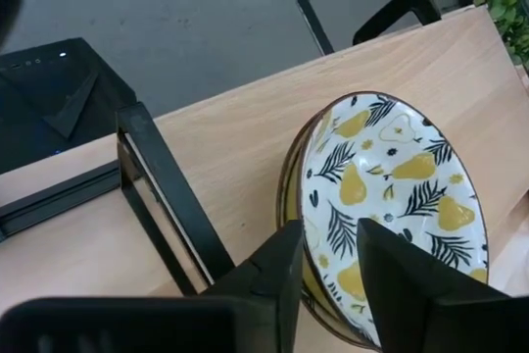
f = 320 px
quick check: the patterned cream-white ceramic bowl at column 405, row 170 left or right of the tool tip Pretty sure it's right.
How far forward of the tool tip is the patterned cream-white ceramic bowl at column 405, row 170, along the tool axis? I'd say 83 mm.
